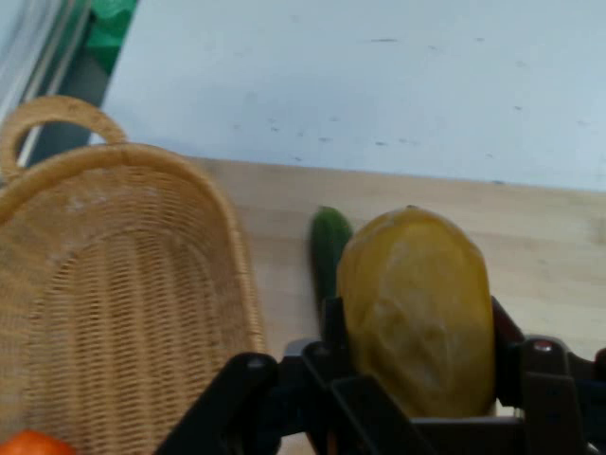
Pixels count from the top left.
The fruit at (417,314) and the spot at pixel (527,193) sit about 0.36 m from each other.
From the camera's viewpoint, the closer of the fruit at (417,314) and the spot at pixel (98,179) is the fruit at (417,314).
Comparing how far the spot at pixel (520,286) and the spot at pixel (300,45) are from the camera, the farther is the spot at pixel (300,45).
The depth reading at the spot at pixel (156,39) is 0.63 m.
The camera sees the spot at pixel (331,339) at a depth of 0.14 m.
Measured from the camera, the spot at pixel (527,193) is 0.46 m away.
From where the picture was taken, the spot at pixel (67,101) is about 0.44 m away.
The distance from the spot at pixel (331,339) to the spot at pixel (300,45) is 0.49 m.
